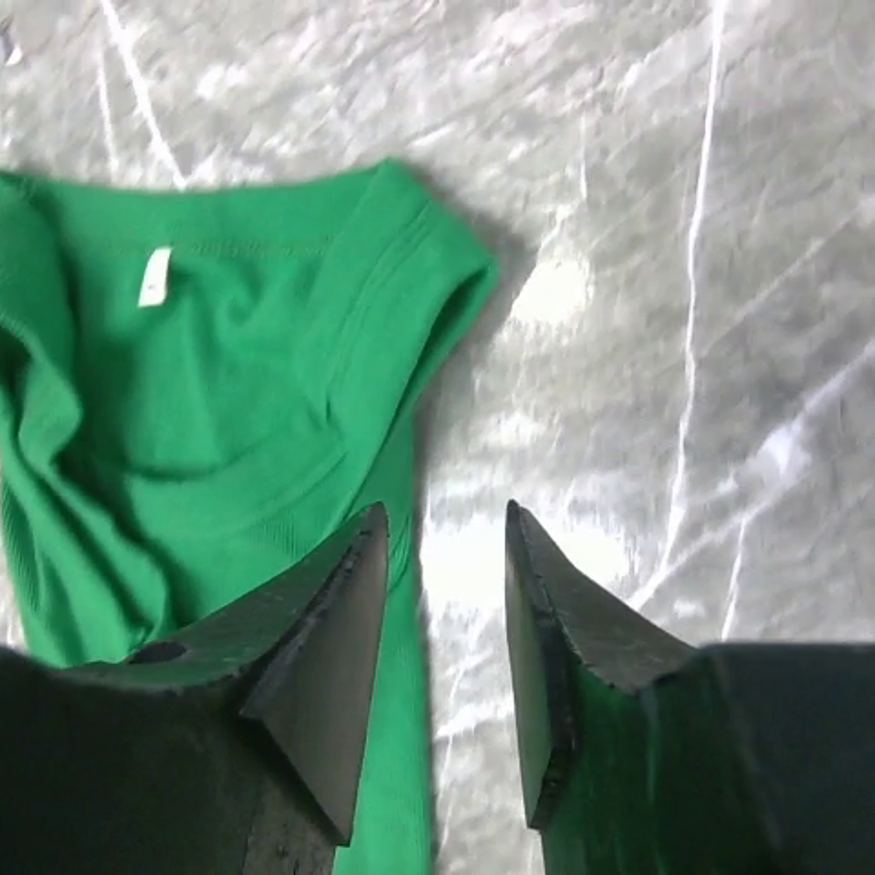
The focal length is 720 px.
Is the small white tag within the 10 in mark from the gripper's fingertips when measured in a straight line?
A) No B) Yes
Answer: B) Yes
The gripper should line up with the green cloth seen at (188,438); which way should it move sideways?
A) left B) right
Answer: A) left
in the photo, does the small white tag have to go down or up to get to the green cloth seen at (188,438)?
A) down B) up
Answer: A) down
